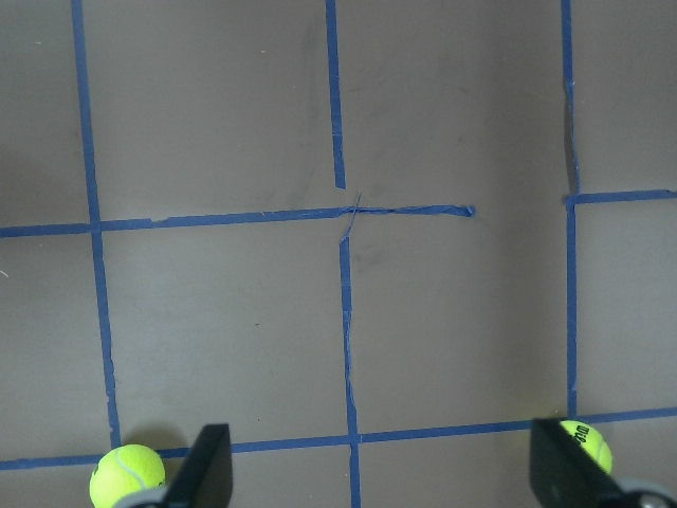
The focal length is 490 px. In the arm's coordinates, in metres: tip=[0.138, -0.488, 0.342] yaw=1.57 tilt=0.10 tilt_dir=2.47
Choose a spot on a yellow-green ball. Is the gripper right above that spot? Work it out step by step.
Yellow-green ball: at (127, 476)
Going straight down, the gripper lands at: (334, 304)
Offset right in the picture ≈ -0.196 m
Offset up in the picture ≈ -0.147 m
Picture right, in the arm's axes = (cos(yaw), sin(yaw)) = (cos(1.57), sin(1.57)) = (0.001, 1.000)
Picture up, in the arm's axes = (-sin(yaw), cos(yaw)) = (-1.000, 0.001)
Move = offset right × picture right + offset up × picture up = -0.196 × (0.001, 1.000) + (-0.147) × (-1.000, 0.001) = (0.147, -0.196) m
New position = tip + move = (0.138, -0.488) + (0.147, -0.196) = (0.285, -0.684) m
Length of the move = √(0.147² + (-0.196)²) = 0.245 m
Lined up (within 0.02 m)? 0.245 ≥ 0.02, so no
